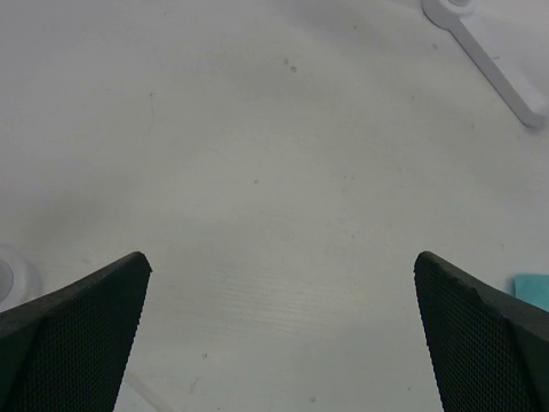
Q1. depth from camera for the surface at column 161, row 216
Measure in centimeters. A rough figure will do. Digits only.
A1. 38

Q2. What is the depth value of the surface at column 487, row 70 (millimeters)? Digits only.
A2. 506

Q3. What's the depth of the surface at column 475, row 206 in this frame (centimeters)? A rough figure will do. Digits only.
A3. 45

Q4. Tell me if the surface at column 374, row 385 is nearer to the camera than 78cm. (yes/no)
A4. yes

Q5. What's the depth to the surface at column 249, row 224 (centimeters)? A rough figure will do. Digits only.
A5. 39

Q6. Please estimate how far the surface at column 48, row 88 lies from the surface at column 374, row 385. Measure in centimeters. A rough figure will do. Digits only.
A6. 38

